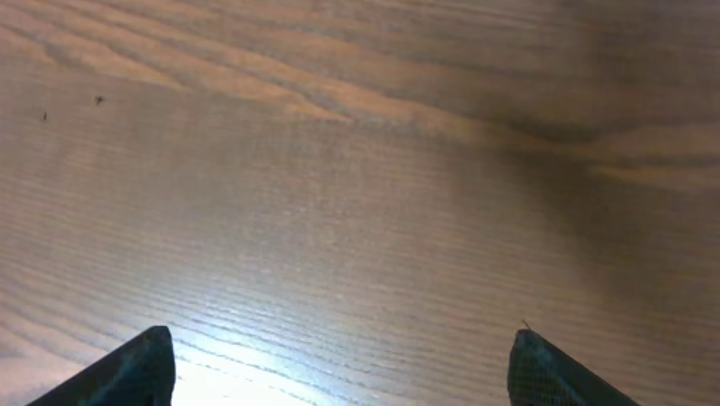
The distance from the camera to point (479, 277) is 27 cm.
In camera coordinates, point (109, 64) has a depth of 30 cm.
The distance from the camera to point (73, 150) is 29 cm.
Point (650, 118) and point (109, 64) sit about 33 cm from each other.
